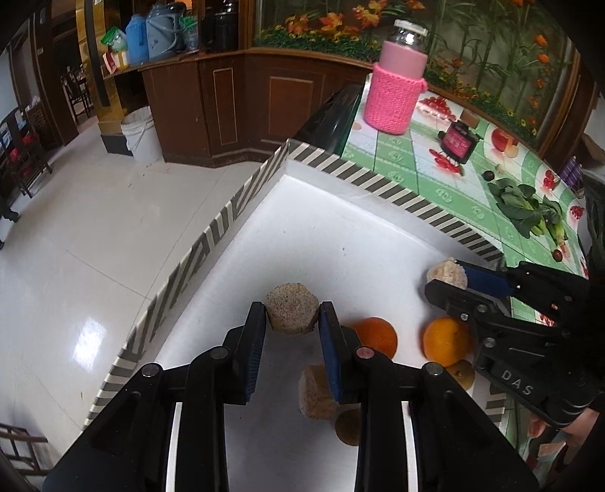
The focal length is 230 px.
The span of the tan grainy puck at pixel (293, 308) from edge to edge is 26 millimetres.
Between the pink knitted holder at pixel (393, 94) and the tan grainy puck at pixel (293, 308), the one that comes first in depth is the tan grainy puck.
